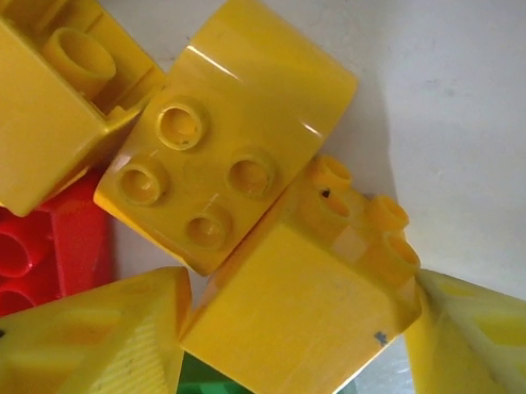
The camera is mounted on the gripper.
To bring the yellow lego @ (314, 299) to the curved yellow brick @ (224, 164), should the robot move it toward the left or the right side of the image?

left

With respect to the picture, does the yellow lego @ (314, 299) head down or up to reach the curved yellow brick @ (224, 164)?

up

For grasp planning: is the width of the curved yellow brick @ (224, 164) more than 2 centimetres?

yep

